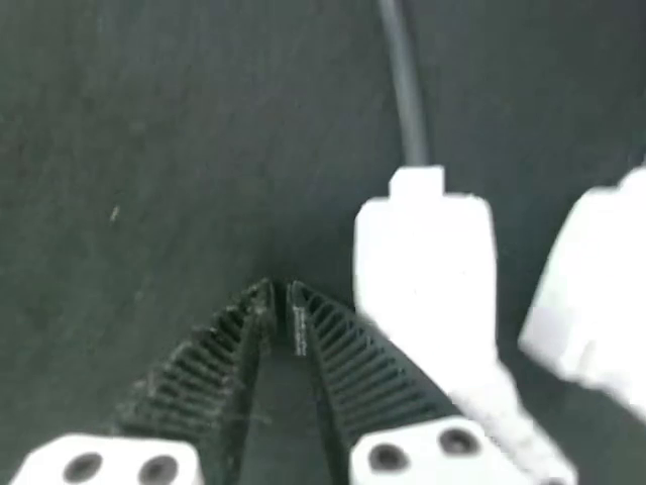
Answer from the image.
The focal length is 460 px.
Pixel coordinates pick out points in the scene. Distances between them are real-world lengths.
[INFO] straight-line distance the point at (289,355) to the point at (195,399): 3.7 cm
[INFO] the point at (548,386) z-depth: 13.7 cm
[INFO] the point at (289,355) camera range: 12.2 cm
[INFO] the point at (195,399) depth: 8.9 cm
